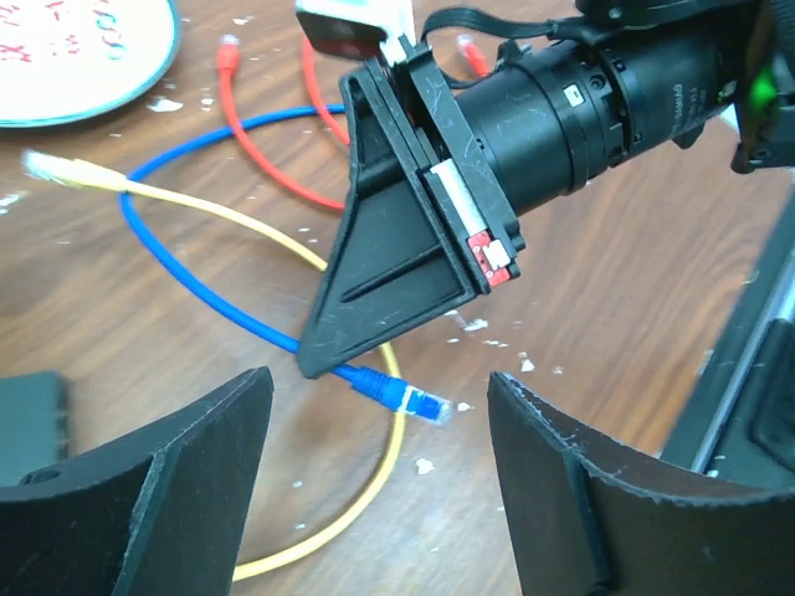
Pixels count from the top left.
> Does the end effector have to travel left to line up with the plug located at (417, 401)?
Nope
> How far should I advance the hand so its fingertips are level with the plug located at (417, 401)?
Measured along the approach axis, the fingertips are short of the plug located at (417, 401) by 2.4 centimetres.
